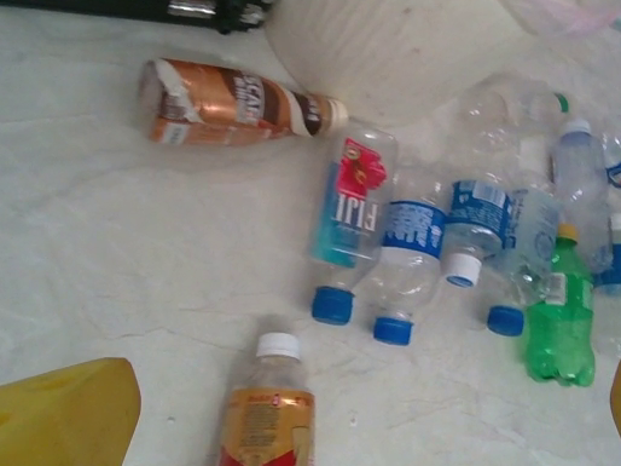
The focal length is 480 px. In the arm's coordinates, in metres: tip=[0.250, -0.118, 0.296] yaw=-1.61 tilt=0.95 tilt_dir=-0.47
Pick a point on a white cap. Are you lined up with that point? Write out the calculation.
White cap: pixel (273, 344)
Spot straight below the gripper: (162, 389)
Gap right in the image ≈ 0.065 m
Gap up in the image ≈ 0.030 m
Image right, in the arm's axes = (cos(yaw), sin(yaw)) = (cos(-1.61), sin(-1.61)) = (-0.039, -0.999)
Image up, in the arm's axes = (-sin(yaw), cos(yaw)) = (0.999, -0.039)
Move = gap right * image right + gap up * image up = 0.065 * (-0.039, -0.999) + 0.030 * (0.999, -0.039) = (0.027, -0.066) m
Target = tip + move = (0.250, -0.118) + (0.027, -0.066) = (0.277, -0.184) m
Distance to move = sqrt(0.027^2 + (-0.066)^2) = 0.071 m
Lined up (within 0.02 m)? 0.071 >= 0.02, so no
